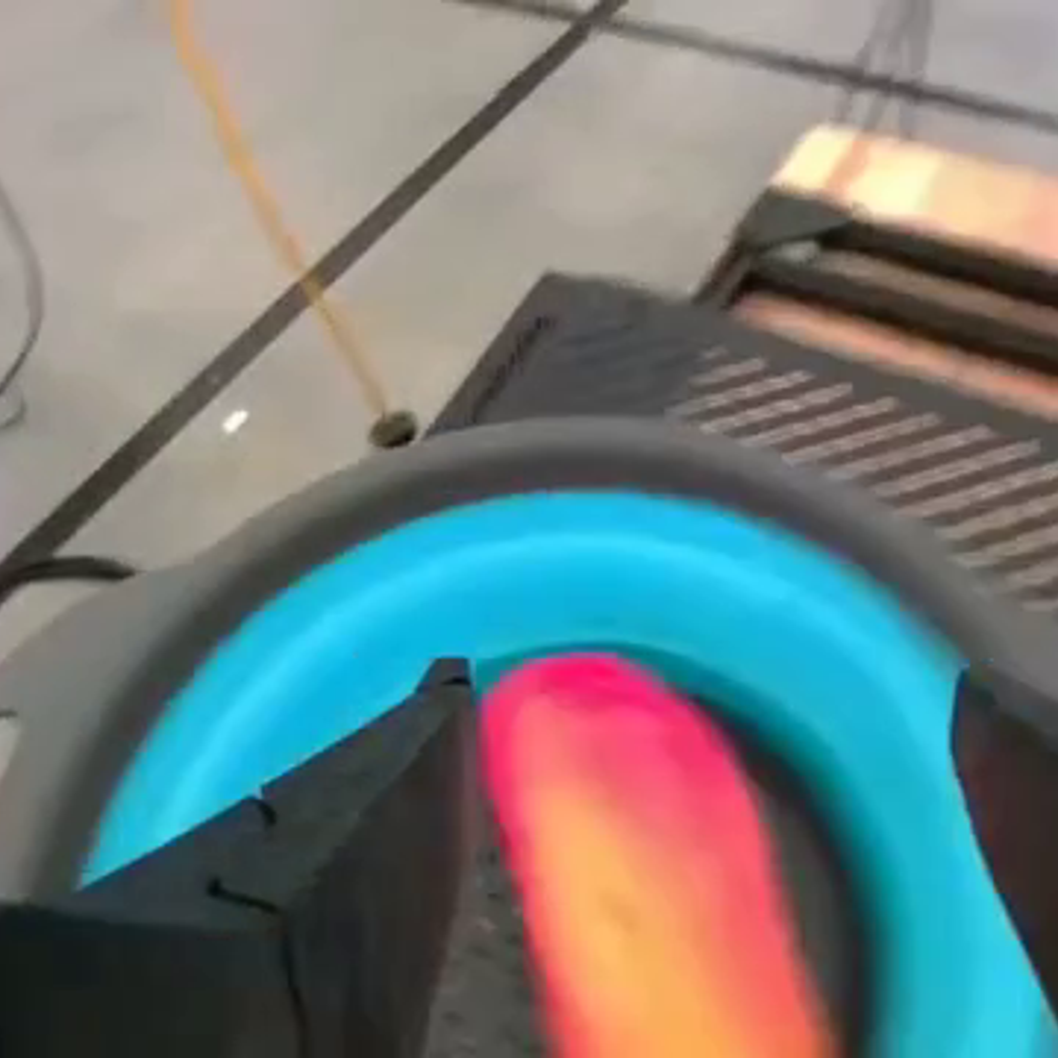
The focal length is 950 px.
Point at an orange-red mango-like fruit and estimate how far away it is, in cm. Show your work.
Location: (615, 839)
Edge pixels: (522, 900), (770, 837)
Span in pixels = √((770 - 522)² + (900 - 837)²) = 256 px
Real span ≈ 5.2 cm
Depth = focal length · real span / span in pixels = 950 · 5.2 / 256 = 19.3 cm
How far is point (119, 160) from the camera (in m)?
2.242
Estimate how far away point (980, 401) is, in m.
0.329
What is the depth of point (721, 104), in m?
2.270
